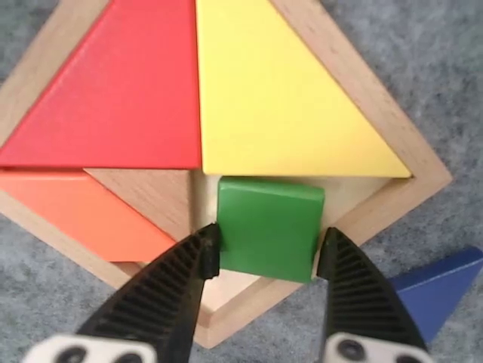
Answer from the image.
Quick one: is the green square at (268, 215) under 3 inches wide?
Yep

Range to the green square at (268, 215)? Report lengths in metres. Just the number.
0.118

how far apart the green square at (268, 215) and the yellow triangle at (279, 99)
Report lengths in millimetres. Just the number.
39

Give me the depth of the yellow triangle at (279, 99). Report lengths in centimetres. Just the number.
10.8

